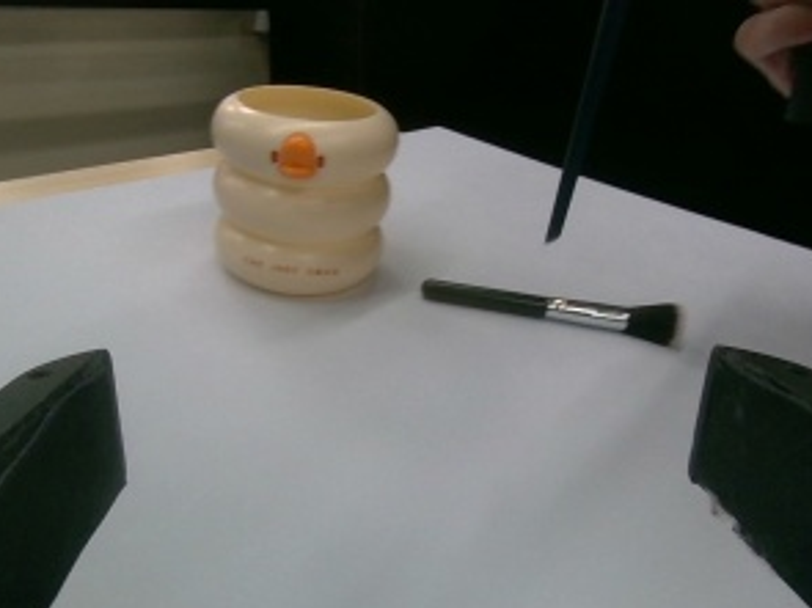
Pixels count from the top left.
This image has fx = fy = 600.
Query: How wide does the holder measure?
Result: roughly 0.097 m
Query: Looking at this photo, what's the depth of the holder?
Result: roughly 0.307 m
